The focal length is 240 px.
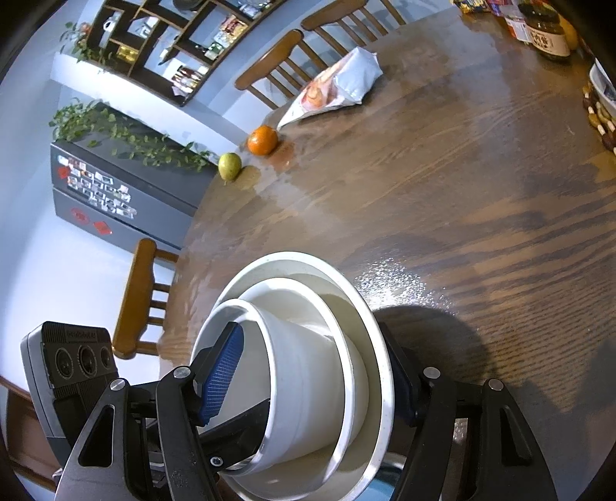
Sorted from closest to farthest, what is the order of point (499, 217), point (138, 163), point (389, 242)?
point (499, 217), point (389, 242), point (138, 163)

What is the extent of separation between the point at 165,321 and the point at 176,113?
1.183 metres

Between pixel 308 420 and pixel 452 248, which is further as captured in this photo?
pixel 452 248

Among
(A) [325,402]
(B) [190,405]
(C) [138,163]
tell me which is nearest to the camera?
(B) [190,405]

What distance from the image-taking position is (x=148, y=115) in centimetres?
97.0

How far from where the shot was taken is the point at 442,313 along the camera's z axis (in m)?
0.125

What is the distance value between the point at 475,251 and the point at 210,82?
1.518m

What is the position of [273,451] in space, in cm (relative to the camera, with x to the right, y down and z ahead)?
(-1.2, 6.8, 6.6)

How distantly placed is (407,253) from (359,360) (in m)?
0.094

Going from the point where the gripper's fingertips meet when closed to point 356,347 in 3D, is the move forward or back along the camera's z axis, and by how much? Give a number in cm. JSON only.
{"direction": "back", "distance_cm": 3.1}

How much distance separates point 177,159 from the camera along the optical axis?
117.3 centimetres

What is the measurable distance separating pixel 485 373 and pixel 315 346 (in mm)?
98

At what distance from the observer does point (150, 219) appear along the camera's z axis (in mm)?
1220

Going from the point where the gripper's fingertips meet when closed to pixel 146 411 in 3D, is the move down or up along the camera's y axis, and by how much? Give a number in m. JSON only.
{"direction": "down", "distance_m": 0.018}

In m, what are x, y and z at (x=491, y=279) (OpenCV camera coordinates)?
(0.110, 0.009, 0.109)

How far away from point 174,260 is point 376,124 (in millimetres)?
762

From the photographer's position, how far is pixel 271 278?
13.0 centimetres

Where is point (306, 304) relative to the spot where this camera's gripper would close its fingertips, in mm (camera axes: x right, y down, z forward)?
(-1, -17, -16)

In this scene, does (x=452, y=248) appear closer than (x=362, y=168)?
Yes

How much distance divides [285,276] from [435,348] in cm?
9.9

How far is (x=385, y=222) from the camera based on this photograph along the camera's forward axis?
0.594 ft

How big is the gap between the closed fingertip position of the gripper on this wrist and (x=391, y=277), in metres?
0.072

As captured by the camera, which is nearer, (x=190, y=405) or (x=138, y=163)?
(x=190, y=405)

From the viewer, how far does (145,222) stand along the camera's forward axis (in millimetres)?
1232

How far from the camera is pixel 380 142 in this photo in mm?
219

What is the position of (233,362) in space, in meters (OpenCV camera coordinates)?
(-0.033, 0.045, 0.099)

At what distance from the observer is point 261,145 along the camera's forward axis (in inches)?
15.28
